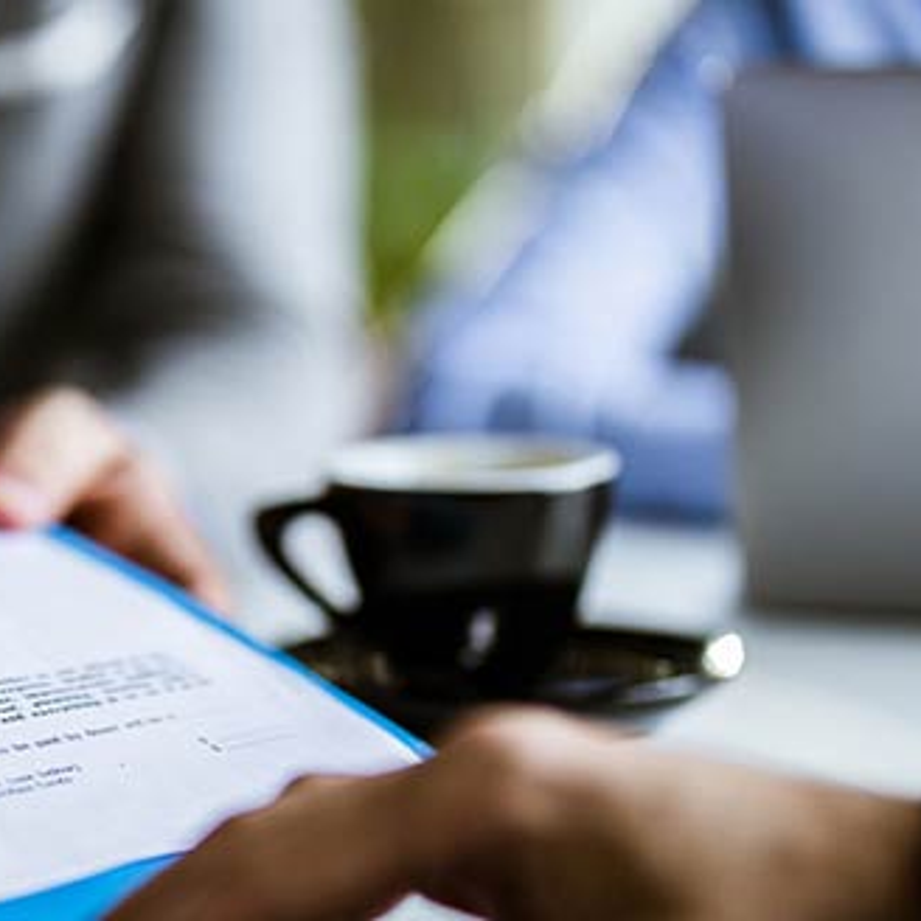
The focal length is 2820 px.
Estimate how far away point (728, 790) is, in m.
0.589
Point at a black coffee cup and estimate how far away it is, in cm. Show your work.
Pixel: (459, 551)
Endpoints: (265, 551), (591, 551)
Apparent size = 591 - 265 = 326 px
True size ≈ 10.1 cm
Distance from the camera = focal length × true size / apparent size = 2820 × 10.1 / 326 = 87.4 cm
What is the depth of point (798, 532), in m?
0.980
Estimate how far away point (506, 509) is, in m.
0.862
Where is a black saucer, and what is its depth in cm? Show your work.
Pixel: (568, 683)
Endpoints: (293, 655), (742, 666)
Apparent size = √((742 - 293)² + (666 - 655)²) = 449 px
True size ≈ 13.6 cm
Distance from the camera = focal length × true size / apparent size = 2820 × 13.6 / 449 = 85.4 cm
